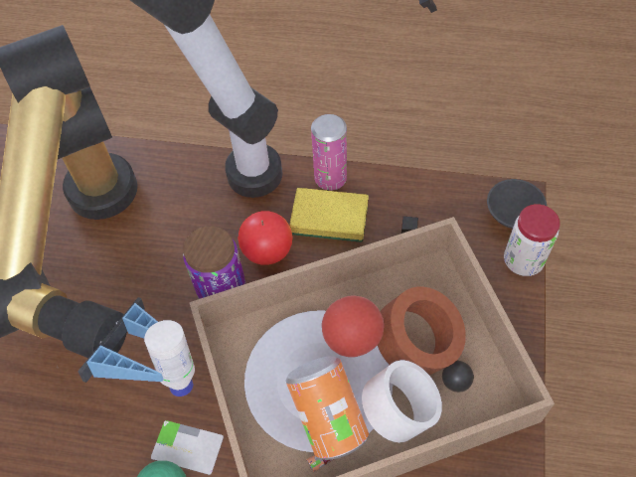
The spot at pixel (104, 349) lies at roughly 91.9 centimetres from the camera.
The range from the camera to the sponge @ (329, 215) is 115.5 centimetres.
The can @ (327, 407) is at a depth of 90.4 centimetres.
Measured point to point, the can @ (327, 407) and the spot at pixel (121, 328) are 28.3 centimetres apart.
